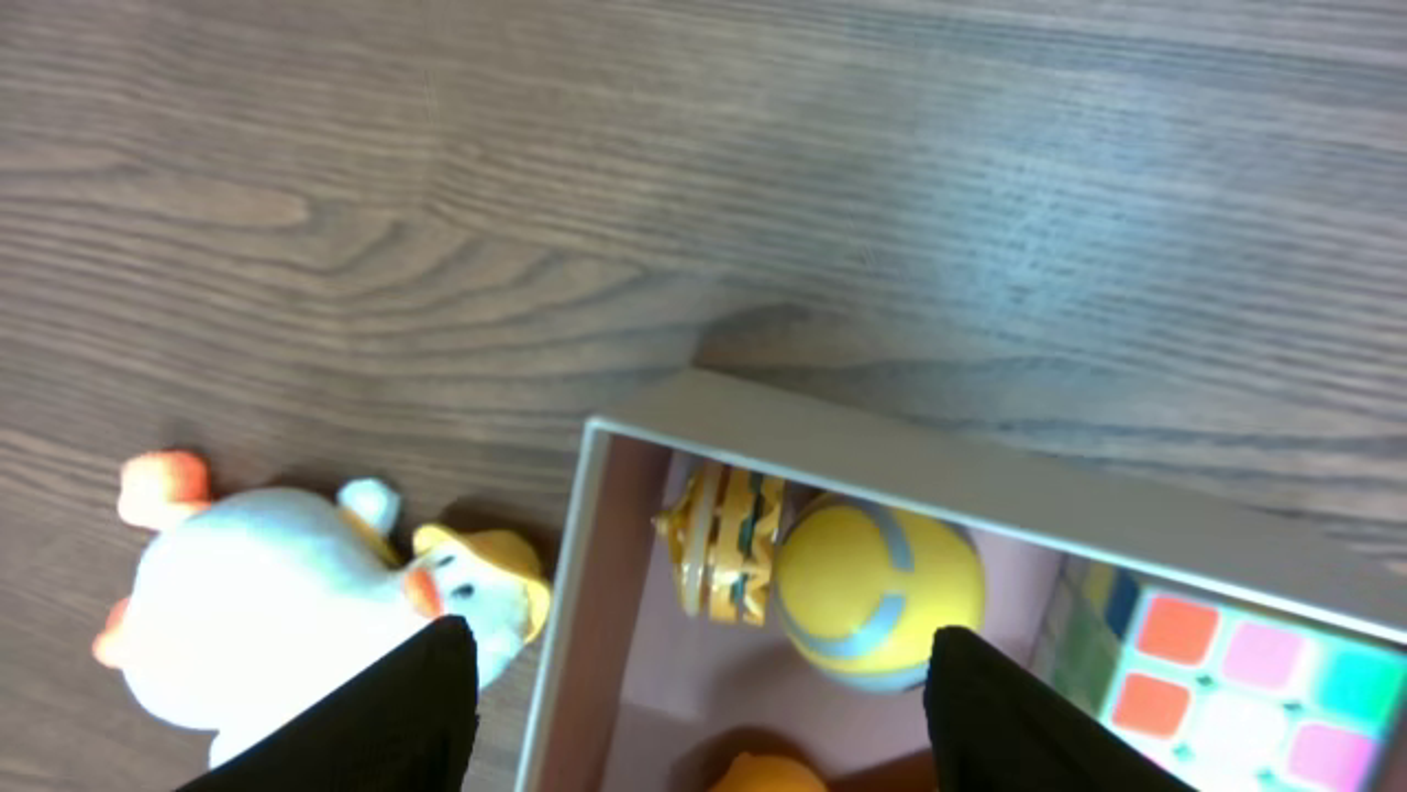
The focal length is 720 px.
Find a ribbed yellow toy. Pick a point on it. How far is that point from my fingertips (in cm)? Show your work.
Where the fingertips would meet: at (699, 651), depth ≈ 9.5 cm
Ribbed yellow toy: at (876, 575), depth ≈ 18.2 cm
Forward = object depth - fingertip depth = 18.2 - 9.5 = 8.7 cm
Right of the fingertips ≈ 4.4 cm
Down from the fingertips ≈ 1.1 cm
Total distance = √(forward² + right² + down²) = √(8.7² + 4.4² + 1.1²) = 9.8 cm
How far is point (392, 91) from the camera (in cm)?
24.9
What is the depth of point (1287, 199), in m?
0.198
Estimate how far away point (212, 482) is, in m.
0.290
